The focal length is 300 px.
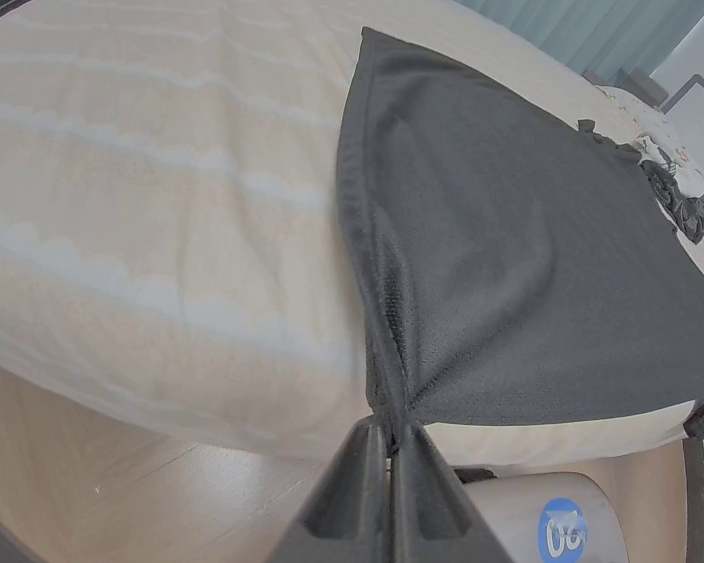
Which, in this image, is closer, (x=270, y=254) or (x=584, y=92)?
(x=270, y=254)

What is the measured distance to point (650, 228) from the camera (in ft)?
0.96

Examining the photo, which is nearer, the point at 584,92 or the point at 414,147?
the point at 414,147

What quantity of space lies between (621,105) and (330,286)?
5.296 feet

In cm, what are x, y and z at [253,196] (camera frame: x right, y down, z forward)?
(-5.2, -4.4, 15.0)

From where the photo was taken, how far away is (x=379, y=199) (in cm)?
17.0

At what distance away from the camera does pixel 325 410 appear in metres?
0.14

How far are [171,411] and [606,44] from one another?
7.209 feet

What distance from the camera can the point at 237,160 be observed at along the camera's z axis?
0.516 feet

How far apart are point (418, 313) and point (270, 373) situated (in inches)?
2.89

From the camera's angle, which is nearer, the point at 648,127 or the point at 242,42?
the point at 242,42

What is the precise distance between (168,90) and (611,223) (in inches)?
16.83

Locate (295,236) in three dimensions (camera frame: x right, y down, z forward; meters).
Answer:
(-0.028, -0.022, 0.147)

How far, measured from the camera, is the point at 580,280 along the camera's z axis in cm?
19.4

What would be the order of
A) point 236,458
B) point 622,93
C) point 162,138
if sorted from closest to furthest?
1. point 162,138
2. point 236,458
3. point 622,93

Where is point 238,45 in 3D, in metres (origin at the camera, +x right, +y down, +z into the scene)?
(-0.108, -0.210, 0.220)

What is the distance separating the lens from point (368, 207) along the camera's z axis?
16.0 cm

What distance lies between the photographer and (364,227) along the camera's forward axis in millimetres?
152

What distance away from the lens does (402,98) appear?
9.21 inches

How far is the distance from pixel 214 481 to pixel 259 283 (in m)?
0.45

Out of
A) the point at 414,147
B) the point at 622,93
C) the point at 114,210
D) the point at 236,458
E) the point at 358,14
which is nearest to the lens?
the point at 114,210

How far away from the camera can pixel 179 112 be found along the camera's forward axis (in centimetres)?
16.2

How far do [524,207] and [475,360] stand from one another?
0.466 ft
